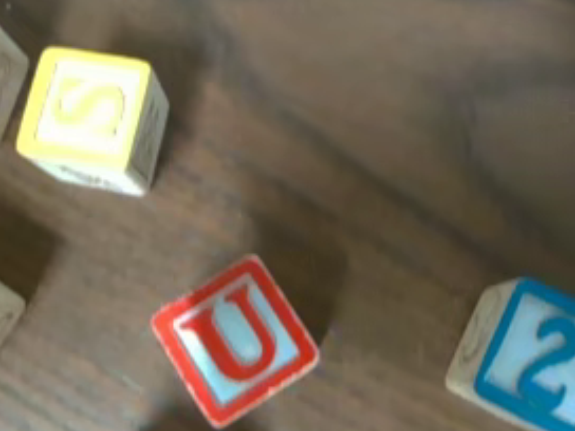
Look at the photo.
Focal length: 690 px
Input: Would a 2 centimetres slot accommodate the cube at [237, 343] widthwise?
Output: no
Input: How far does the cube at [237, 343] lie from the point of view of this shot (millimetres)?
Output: Around 160 millimetres.
